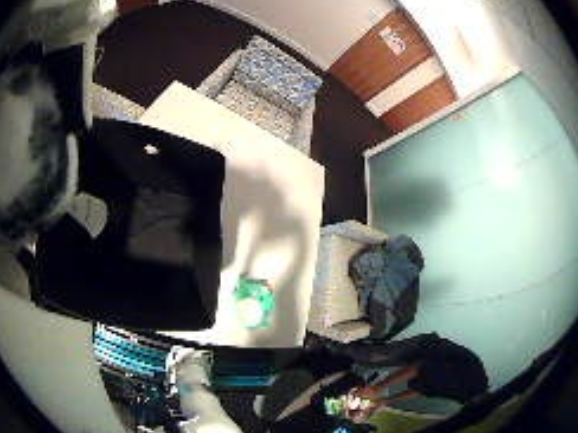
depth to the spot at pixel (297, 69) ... 101.4 cm
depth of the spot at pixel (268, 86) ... 114.3 cm
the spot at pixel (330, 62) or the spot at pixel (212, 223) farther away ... The spot at pixel (330, 62)
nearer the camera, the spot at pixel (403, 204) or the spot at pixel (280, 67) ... The spot at pixel (280, 67)
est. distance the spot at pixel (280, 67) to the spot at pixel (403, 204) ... 207.0 cm
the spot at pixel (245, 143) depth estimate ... 64.1 cm
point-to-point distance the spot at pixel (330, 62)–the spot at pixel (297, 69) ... 291.3 cm
